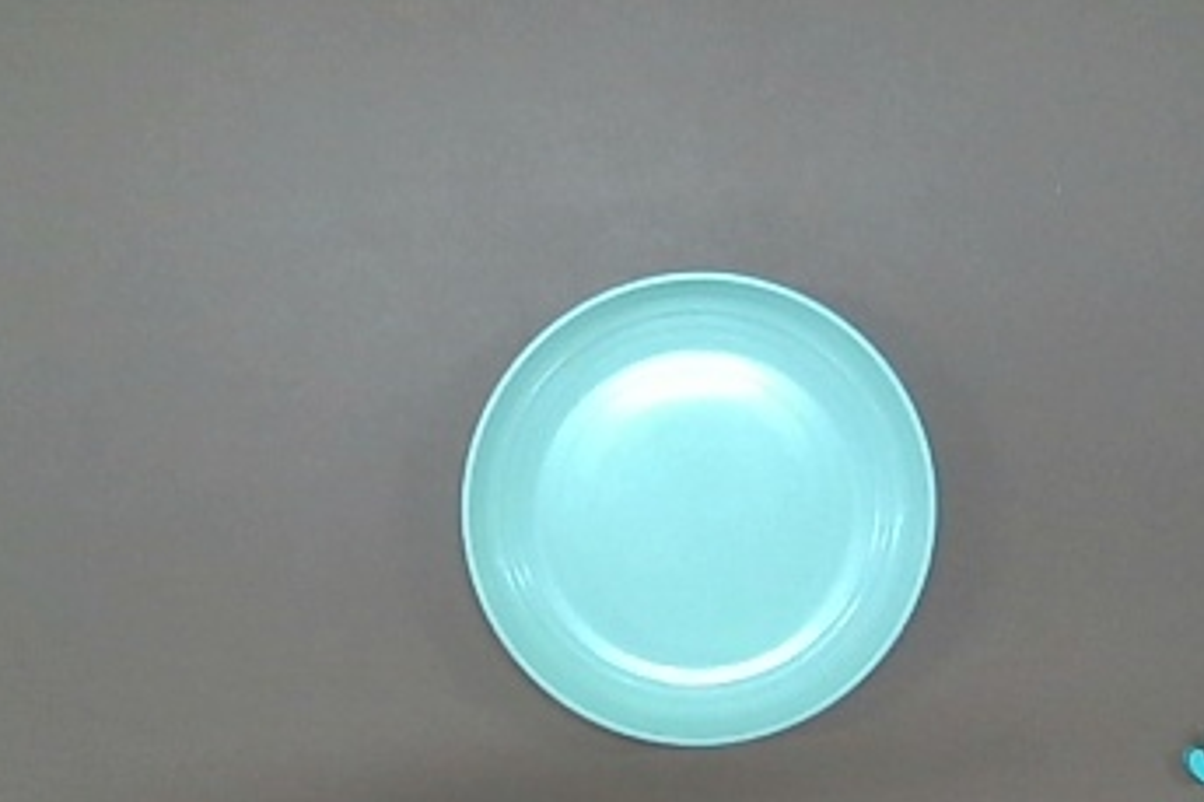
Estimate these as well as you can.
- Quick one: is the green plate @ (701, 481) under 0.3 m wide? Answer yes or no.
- yes
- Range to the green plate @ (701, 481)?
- approx. 58.4 cm
